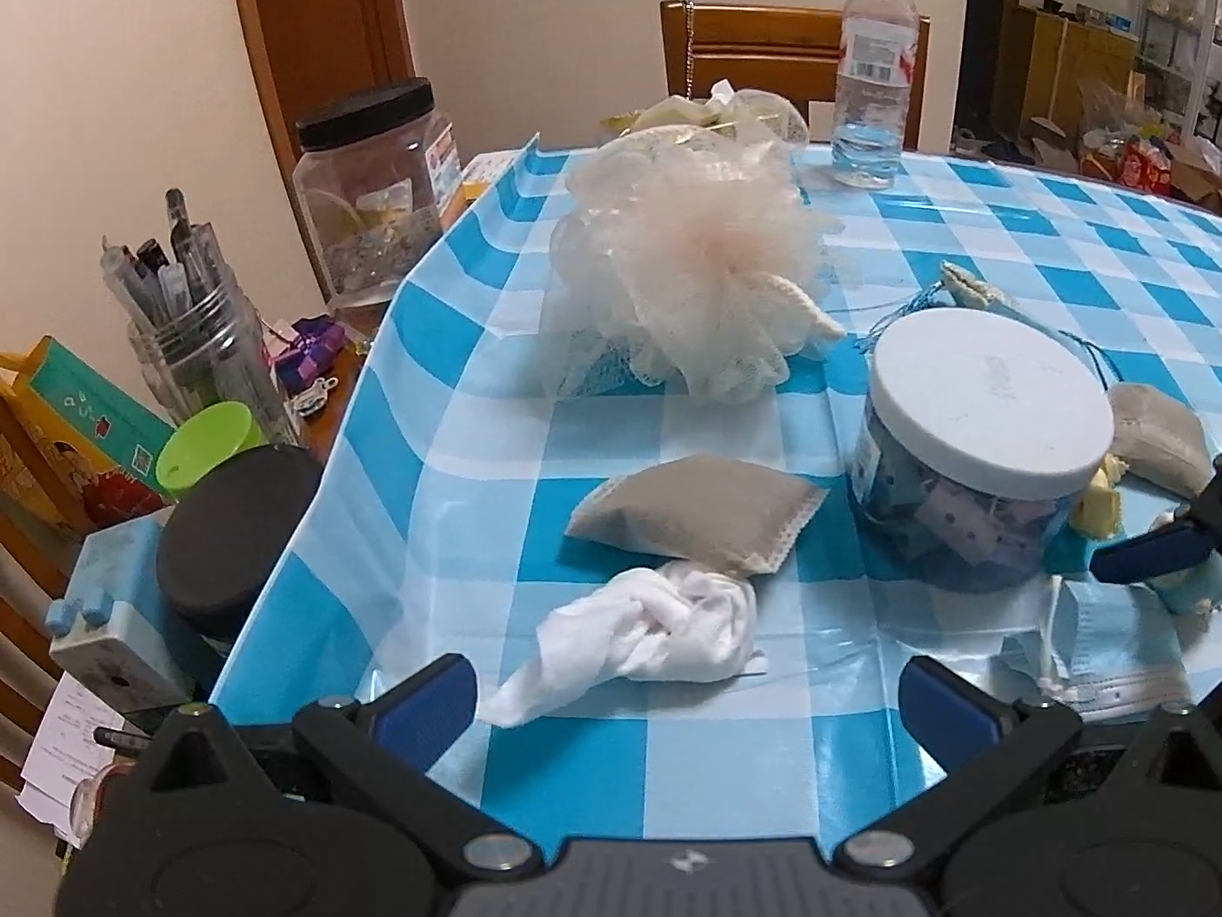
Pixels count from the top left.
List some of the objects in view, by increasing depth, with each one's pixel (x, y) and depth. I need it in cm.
1. white-lidded plastic jar: [981, 434]; 20.2 cm
2. green round lid: [221, 431]; 20.8 cm
3. white crumpled cloth: [684, 621]; 21.1 cm
4. glass pen jar: [213, 352]; 22.1 cm
5. gray packet: [733, 518]; 24.1 cm
6. gray packet: [1162, 442]; 26.9 cm
7. wooden chair: [793, 54]; 77.7 cm

